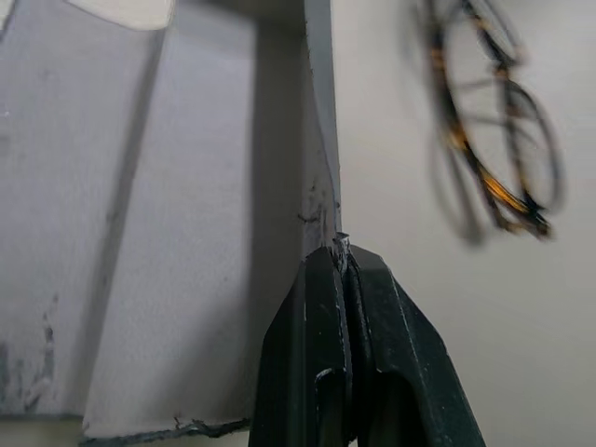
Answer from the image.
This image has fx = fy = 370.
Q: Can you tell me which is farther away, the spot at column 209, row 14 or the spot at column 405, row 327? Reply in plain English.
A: the spot at column 209, row 14
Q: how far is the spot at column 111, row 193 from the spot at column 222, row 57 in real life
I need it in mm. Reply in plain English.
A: 72 millimeters
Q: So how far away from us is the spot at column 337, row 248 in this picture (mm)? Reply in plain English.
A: I'd say 85 millimeters.
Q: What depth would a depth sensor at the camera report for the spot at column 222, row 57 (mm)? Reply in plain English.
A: Approximately 150 millimeters.
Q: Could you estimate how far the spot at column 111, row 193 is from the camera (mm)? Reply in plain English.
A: The camera is 121 millimeters from the spot at column 111, row 193.
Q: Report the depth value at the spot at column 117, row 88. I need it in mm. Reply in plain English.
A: Close to 139 millimeters.
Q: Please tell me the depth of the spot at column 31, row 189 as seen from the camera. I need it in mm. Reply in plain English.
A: Close to 119 millimeters.
